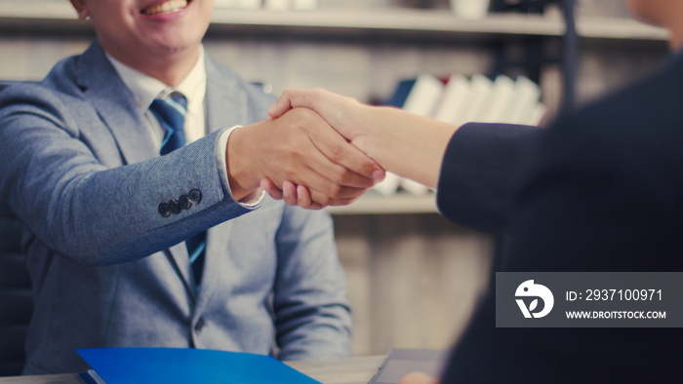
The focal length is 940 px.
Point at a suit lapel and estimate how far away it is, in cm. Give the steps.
Location: (125, 128)
Endpoints: (90, 46), (195, 295)
Apparent size = sqrt((195 - 90)**2 + (295 - 46)**2) = 270 px
Real size ~ 43.1 cm
Depth = focal length * real size / apparent size = 940 * 43.1 / 270 = 150.1 cm
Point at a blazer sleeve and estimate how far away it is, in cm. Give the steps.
Location: (310, 289)
Endpoints: (302, 210), (316, 358)
Apparent size = sqrt((316 - 302)**2 + (358 - 210)**2) = 149 px
Real size ~ 25.7 cm
Depth = focal length * real size / apparent size = 940 * 25.7 / 149 = 162.1 cm
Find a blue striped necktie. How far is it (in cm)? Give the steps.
Location: (169, 144)
Endpoints: (169, 96), (198, 285)
Apparent size = sqrt((198 - 169)**2 + (285 - 96)**2) = 191 px
Real size ~ 31.2 cm
Depth = focal length * real size / apparent size = 940 * 31.2 / 191 = 153.5 cm
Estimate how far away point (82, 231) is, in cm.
130.5
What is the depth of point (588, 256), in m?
0.81
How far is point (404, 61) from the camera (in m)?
2.32
